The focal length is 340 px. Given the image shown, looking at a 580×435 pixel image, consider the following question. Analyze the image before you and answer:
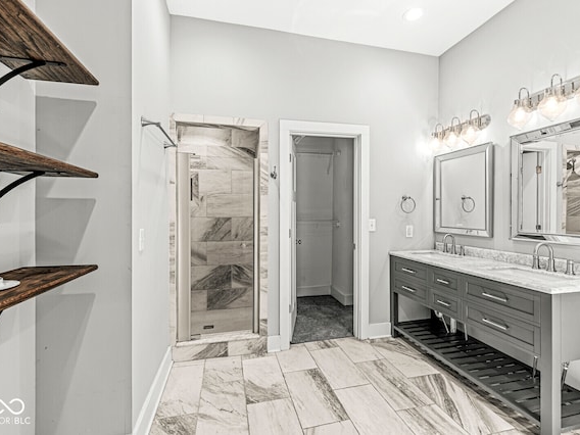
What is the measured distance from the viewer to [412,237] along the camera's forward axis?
135 inches

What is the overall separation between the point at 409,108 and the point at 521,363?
2.47 m

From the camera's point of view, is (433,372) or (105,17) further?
(433,372)

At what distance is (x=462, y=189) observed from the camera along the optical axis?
10.2ft

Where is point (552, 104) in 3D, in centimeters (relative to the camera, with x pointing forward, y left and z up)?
(224, -179, 77)

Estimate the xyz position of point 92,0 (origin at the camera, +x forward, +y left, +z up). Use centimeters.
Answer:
(159, 92, 102)

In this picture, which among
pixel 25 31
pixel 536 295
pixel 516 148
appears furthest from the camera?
pixel 516 148

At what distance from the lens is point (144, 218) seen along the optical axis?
1.95 metres

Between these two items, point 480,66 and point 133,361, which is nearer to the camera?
point 133,361

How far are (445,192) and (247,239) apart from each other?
2057 millimetres

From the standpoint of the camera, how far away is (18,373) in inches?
56.1

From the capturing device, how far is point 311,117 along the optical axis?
124 inches

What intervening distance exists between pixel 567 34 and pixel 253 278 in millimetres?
3153

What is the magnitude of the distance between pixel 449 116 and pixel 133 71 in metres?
2.91

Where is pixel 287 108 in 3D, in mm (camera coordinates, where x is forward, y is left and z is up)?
(3087, 21, 1001)

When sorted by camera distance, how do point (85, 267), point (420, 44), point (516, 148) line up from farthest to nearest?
1. point (420, 44)
2. point (516, 148)
3. point (85, 267)

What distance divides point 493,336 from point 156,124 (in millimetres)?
2440

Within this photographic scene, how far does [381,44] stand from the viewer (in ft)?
10.7

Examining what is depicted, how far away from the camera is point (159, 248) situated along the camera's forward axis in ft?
7.95

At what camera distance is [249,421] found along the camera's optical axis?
203cm

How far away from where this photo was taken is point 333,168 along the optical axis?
4971 millimetres

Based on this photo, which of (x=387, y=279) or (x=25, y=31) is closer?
(x=25, y=31)

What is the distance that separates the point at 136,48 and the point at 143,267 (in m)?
1.17
